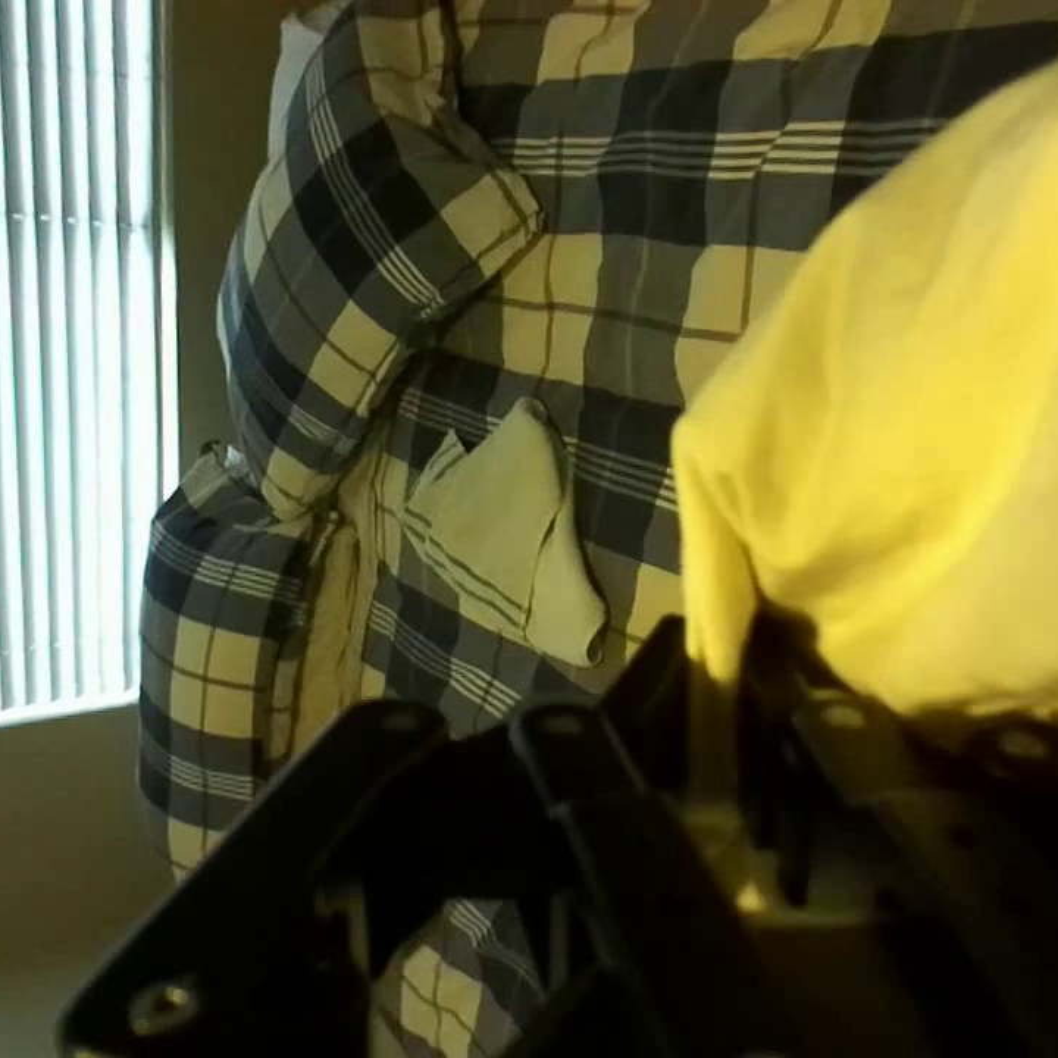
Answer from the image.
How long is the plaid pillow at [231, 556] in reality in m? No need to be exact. 0.6 meters
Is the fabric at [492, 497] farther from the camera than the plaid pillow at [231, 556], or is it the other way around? the plaid pillow
